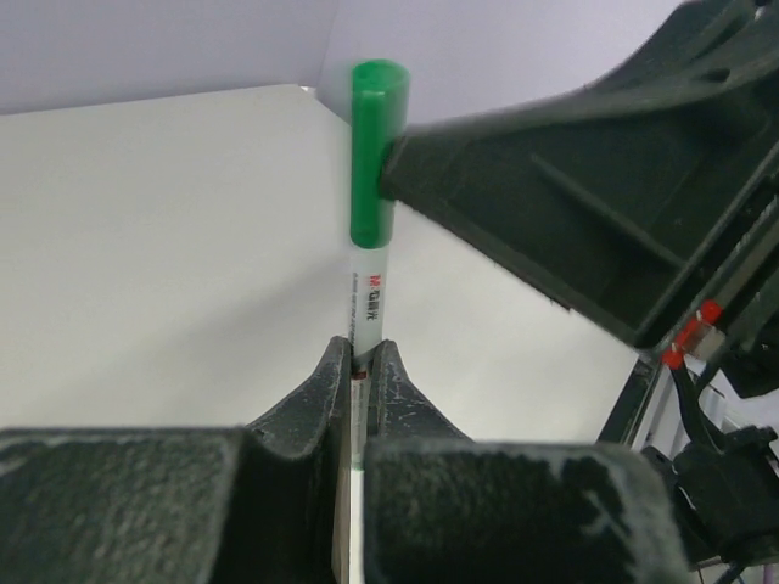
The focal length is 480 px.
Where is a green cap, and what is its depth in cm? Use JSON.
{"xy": [380, 82], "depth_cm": 9.9}
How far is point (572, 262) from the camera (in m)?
0.122
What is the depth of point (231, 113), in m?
0.690
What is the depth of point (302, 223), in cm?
58.0
